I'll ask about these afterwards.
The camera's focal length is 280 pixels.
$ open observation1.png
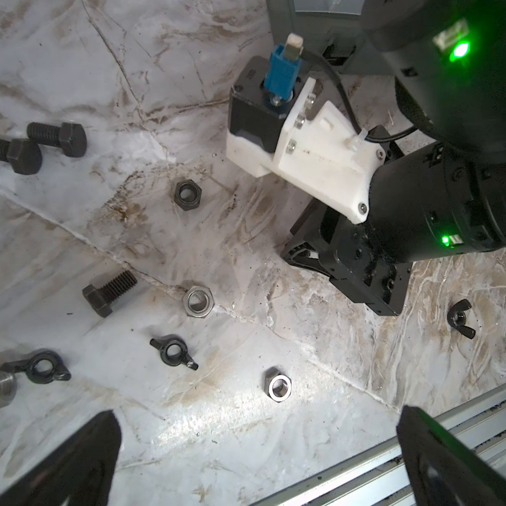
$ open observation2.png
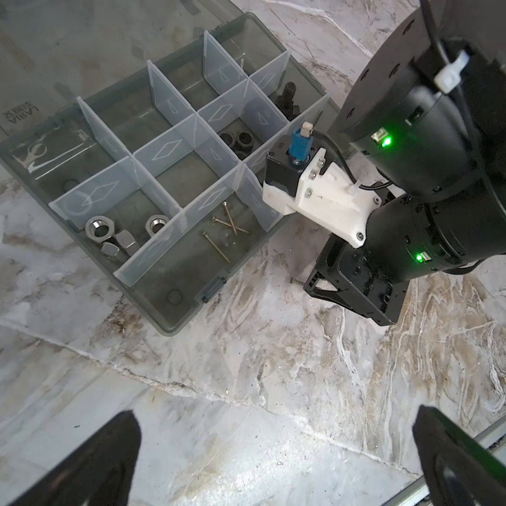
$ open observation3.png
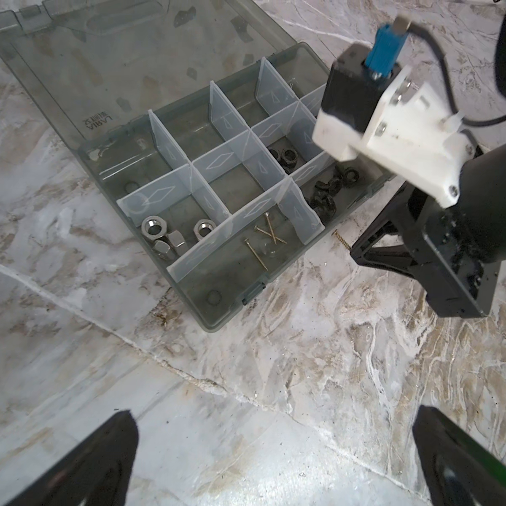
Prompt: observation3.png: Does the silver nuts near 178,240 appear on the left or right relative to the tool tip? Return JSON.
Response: {"value": "left"}

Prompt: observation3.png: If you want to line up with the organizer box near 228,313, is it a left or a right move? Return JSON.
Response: {"value": "left"}

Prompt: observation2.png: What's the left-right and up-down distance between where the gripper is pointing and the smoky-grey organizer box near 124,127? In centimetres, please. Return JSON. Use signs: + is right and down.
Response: {"right_cm": -16.2, "down_cm": -7.6}

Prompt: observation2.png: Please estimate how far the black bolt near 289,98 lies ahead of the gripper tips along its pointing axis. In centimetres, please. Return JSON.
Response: {"value_cm": 33.5}

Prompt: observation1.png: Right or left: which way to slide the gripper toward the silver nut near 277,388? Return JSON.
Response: {"value": "right"}

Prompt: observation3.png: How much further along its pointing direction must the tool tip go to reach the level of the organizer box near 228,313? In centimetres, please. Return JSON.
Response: {"value_cm": 15.6}

